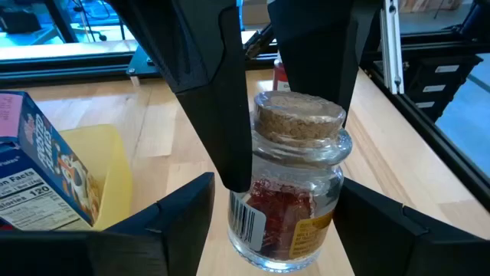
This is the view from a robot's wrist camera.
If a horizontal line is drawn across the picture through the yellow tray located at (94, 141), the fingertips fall below it.
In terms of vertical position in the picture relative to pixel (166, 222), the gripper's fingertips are further up.
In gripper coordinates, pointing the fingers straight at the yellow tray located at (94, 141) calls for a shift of 16.8 cm to the left and 3.2 cm down.
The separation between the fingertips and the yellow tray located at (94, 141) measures 22.1 cm.
